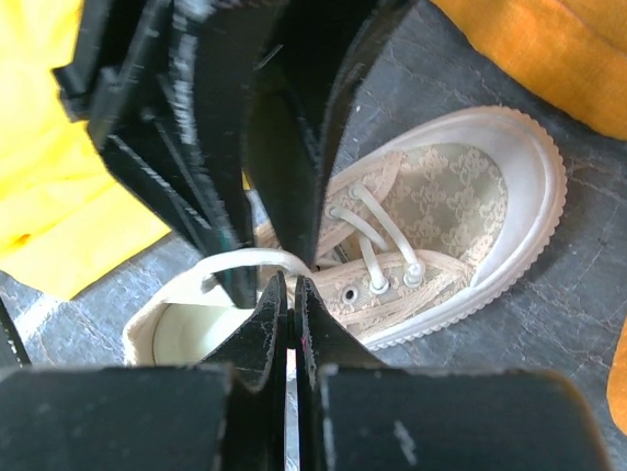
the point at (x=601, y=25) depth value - 0.17 metres
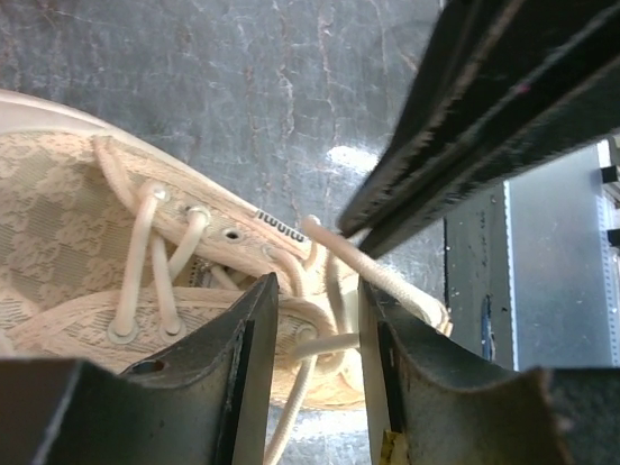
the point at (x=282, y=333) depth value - 0.16 metres
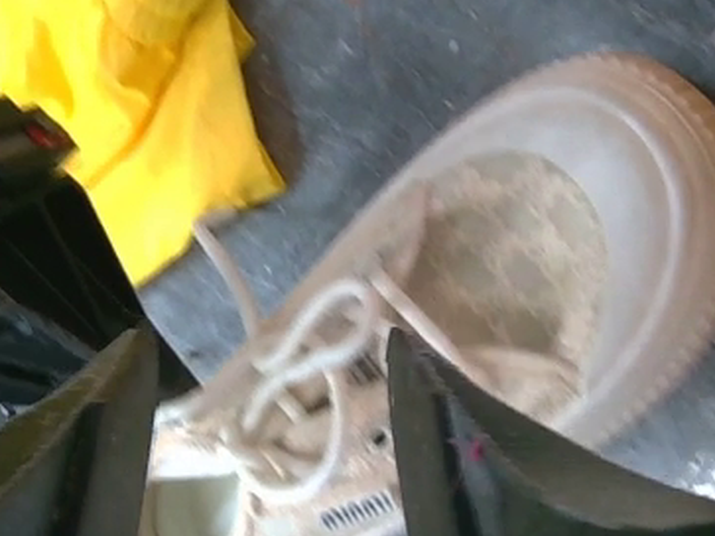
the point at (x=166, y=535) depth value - 0.30 metres
